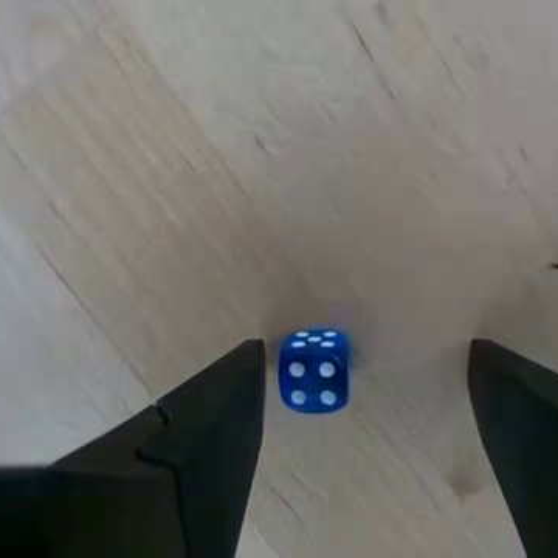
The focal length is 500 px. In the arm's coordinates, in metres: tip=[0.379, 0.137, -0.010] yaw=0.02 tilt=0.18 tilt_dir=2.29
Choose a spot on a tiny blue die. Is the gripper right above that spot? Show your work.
Tiny blue die: pixel (316, 372)
Going straight down, the gripper lands at: (373, 363)
Offset right in the image ≈ -0.011 m
Offset up in the image ≈ 0.002 m
Image right, in the arm's axes = (cos(yaw), sin(yaw)) = (cos(0.02), sin(0.02)) = (1.000, 0.020)
Image up, in the arm's axes = (-sin(yaw), cos(yaw)) = (-0.020, 1.000)
Move = offset right × image right + offset up × image up = -0.011 × (1.000, 0.020) + 0.002 × (-0.020, 1.000) = (-0.011, 0.002) m
New position = tip + move = (0.379, 0.137) + (-0.011, 0.002) = (0.368, 0.139) m
Length of the move = √((-0.011)² + 0.002²) = 0.011 m
Lined up (within 0.02 m)? 0.011 < 0.02, so yes
